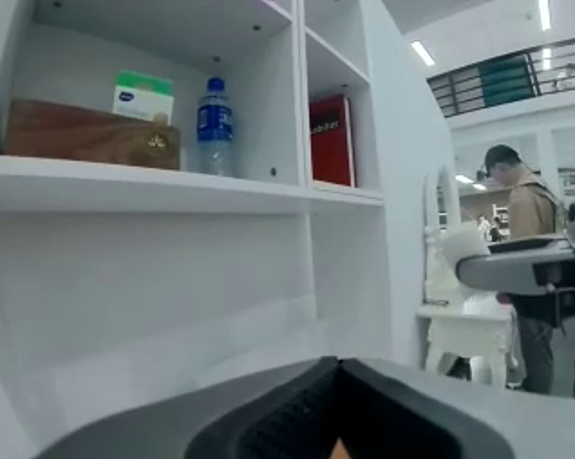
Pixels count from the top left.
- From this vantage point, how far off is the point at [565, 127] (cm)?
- 239.6 cm
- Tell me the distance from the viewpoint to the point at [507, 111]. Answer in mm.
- 2941 mm
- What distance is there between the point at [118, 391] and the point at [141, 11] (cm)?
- 67.4 cm
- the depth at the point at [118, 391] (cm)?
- 45.6 cm
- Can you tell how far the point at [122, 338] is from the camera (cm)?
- 47.8 cm
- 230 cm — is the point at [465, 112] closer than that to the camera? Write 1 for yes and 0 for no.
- 0
